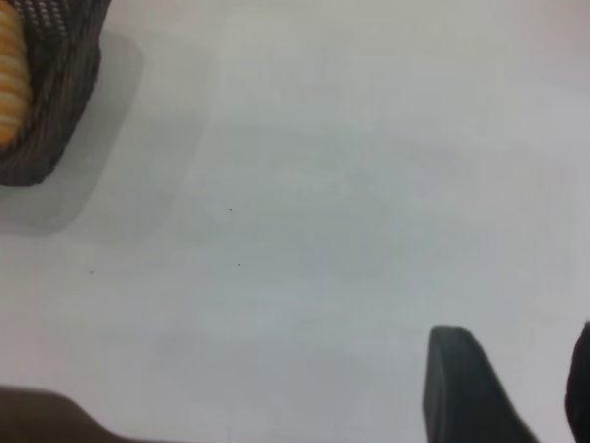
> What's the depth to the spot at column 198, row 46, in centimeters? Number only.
53.1
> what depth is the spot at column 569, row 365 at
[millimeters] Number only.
431
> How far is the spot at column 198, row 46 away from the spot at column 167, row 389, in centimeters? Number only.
29.7
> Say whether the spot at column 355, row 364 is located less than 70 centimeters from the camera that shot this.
Yes.
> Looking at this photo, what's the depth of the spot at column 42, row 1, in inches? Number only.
18.9
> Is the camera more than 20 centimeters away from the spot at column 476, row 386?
No.
